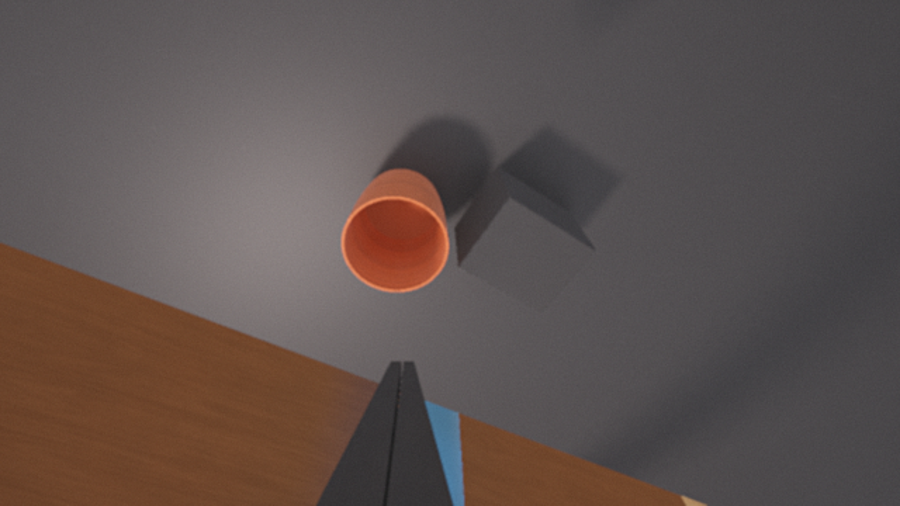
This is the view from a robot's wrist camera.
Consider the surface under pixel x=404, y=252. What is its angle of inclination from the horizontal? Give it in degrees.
84 deg
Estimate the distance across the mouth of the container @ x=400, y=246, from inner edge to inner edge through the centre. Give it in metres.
0.063 m
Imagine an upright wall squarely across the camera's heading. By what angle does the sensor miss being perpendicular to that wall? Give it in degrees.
27 deg
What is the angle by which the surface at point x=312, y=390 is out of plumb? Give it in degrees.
0 deg
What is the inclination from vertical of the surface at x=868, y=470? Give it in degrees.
90 deg
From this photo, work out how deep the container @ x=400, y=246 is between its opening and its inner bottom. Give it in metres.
0.067 m
